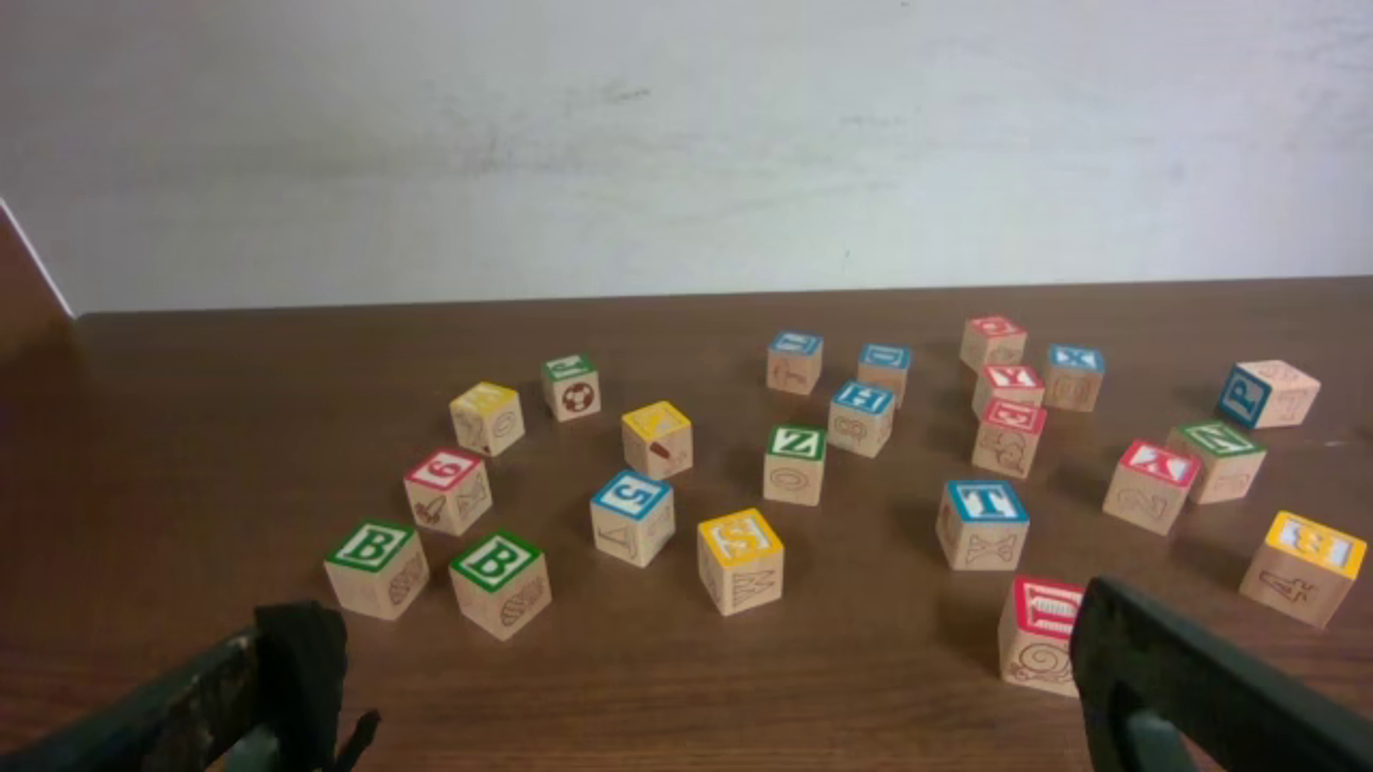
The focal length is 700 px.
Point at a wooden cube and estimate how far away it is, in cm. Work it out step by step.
Location: (498, 571)
Opposite edges: (462, 613), (541, 553)
Size in the image = sqrt((541 - 462)^2 + (613 - 553)^2) = 99 px
Actual size ≈ 4.4 cm
Depth = focal length * actual size / size in the image = 700 * 4.4 / 99 = 31.1 cm
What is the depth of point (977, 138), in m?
0.559
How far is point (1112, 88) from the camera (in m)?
0.540
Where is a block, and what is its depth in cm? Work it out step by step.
Location: (741, 550)
Opposite edges: (726, 517), (756, 606)
Size in the image = sqrt((756 - 726)^2 + (606 - 517)^2) = 94 px
Actual size ≈ 4.1 cm
Depth = focal length * actual size / size in the image = 700 * 4.1 / 94 = 30.5 cm
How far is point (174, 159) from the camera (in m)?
0.566
